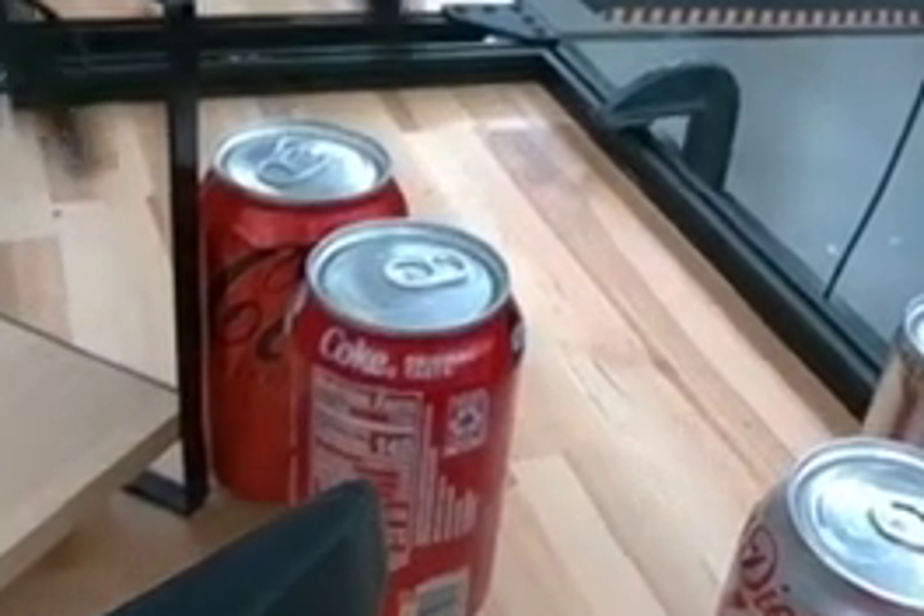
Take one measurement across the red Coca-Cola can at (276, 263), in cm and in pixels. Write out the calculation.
Actual size: about 10.6 cm
Edge pixels: (210, 428), (332, 127)
Size in pixels = sqrt((332 - 210)^2 + (428 - 127)^2) = 325 px
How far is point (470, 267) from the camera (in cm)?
31.3
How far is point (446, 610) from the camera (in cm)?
34.8
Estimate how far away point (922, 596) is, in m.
0.242
